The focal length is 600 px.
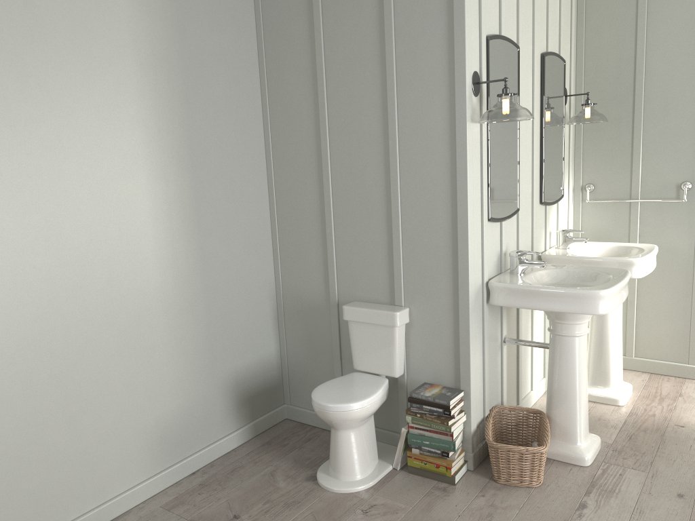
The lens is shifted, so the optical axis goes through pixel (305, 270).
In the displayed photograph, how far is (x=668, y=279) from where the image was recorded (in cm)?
380

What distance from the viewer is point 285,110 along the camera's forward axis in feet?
10.5

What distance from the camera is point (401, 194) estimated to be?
2.87 m

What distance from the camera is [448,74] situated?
262 cm

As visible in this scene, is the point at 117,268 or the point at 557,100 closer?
the point at 117,268

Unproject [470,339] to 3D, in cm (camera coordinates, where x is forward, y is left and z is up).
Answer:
(277, -76, -32)

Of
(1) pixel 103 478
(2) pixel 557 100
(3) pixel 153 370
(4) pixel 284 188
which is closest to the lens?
(1) pixel 103 478

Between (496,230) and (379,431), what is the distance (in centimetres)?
121

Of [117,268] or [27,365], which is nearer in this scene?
[27,365]

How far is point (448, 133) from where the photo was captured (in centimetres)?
267

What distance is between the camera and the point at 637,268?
3.20 meters

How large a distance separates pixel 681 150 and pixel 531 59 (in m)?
1.21

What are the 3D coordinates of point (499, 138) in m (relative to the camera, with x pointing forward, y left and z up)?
(2.88, -0.93, 0.63)

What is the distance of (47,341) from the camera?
2396 mm

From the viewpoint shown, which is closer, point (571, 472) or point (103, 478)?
point (103, 478)

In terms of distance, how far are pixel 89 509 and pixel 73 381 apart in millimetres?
583

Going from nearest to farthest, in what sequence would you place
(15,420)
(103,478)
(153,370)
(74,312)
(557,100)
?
(15,420), (74,312), (103,478), (153,370), (557,100)

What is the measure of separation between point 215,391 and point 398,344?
99 cm

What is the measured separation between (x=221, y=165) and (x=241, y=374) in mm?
1139

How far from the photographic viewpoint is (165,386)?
2.88 m

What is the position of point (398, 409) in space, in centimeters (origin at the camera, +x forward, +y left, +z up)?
(311, -48, -72)

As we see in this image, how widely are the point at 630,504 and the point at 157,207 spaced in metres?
2.45

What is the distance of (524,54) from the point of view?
3.13m
